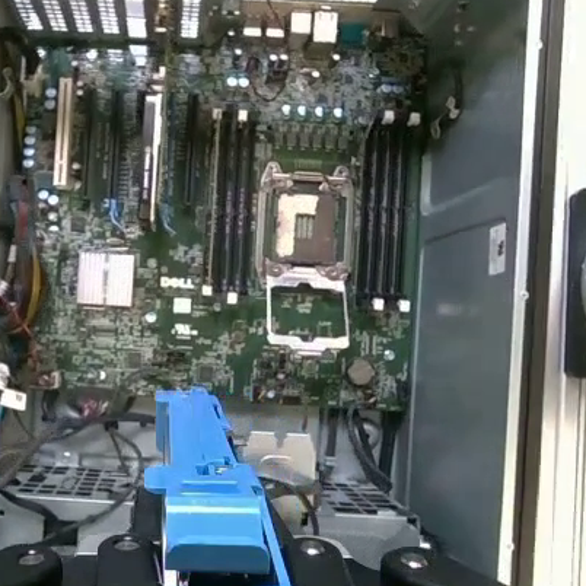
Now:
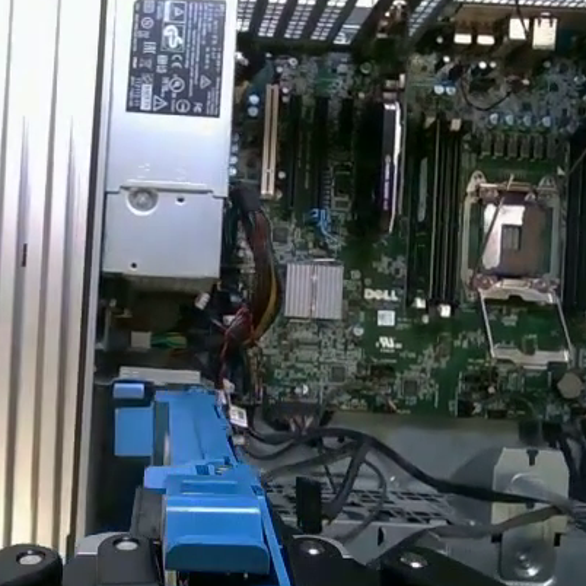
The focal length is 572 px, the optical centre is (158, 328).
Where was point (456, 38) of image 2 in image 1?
[246, 31]
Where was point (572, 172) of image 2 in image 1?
[366, 162]
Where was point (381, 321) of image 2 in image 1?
[177, 308]
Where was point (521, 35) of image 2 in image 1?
[304, 29]
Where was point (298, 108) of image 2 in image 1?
[95, 101]
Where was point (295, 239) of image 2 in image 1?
[92, 229]
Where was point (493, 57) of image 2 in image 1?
[289, 50]
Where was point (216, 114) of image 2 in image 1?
out of view
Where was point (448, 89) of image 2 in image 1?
[241, 81]
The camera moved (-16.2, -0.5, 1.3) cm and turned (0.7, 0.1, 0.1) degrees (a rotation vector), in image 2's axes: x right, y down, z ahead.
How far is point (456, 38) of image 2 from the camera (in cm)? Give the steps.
Match in image 1: (246, 31)
Lens distortion: small
Without the rotation = (246, 31) rotated by (-0.7, -0.1, -0.1) degrees = (244, 40)
Disparity in x = 244 - 456 = -212 px
Pixels from centre = 244 - 158 = 86 px
Depth = (focal length × move right - pixels from centre × move ahead) / disparity = (572 × (-16.2) - 86 × 1.3) / (-212) = (-9266.4 - 111.8) / (-212) = -9378.2 / (-212) = 44.2 cm
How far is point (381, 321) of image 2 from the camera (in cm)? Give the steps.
Match in image 1: (177, 308)
Lens distortion: small
Without the rotation = (177, 308) rotated by (-0.7, -0.1, -0.1) degrees = (176, 315)
Disparity in x = 176 - 381 = -205 px
Pixels from centre = 176 - 158 = 18 px
Depth = (focal length × move right - pixels from centre × move ahead) / disparity = (572 × (-16.2) - 18 × 1.3) / (-205) = (-9266.4 - 23.4) / (-205) = -9289.8 / (-205) = 45.3 cm
